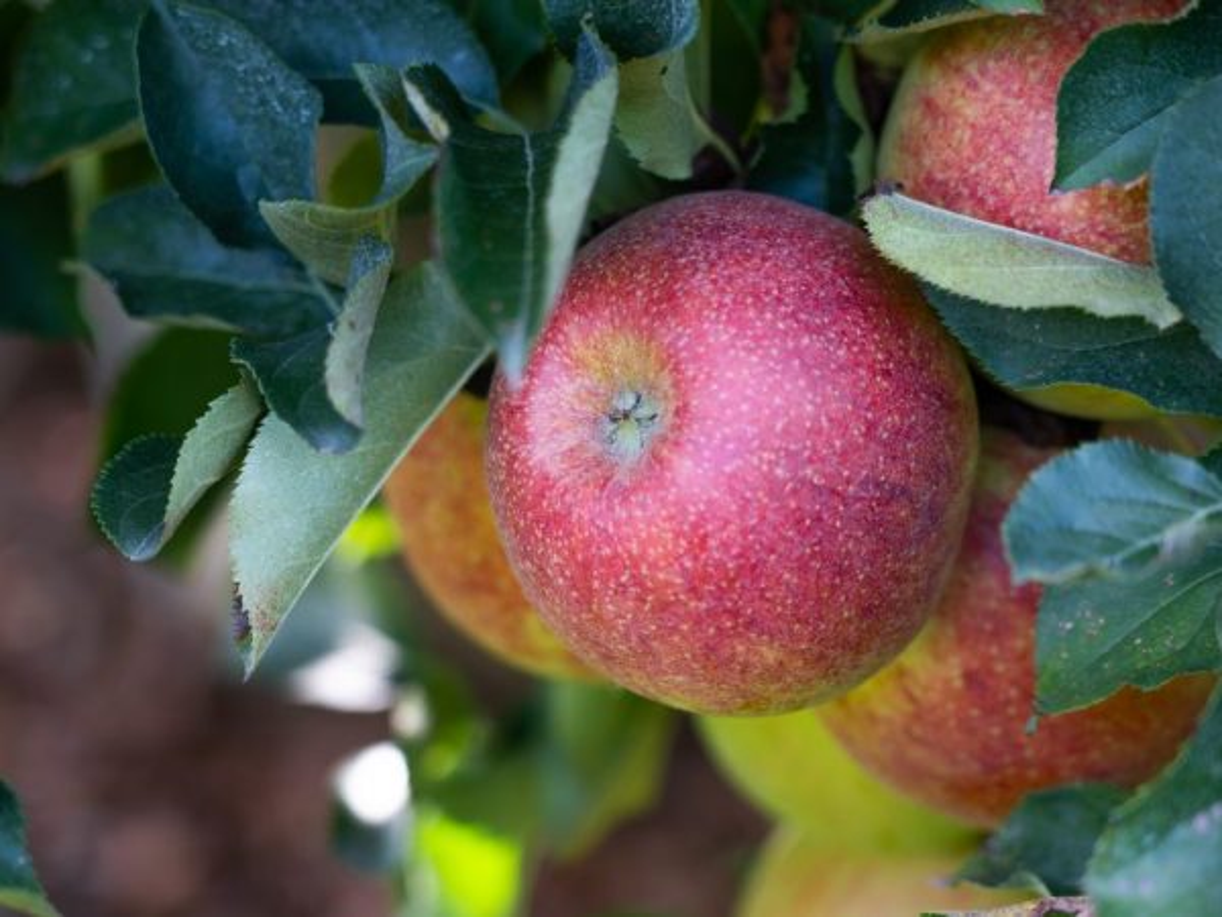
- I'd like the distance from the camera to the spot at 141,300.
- 463 millimeters
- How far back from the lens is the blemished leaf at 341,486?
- 399 millimeters
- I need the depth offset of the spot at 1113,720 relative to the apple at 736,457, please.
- 62 millimeters
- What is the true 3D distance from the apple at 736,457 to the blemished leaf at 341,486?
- 61 millimeters
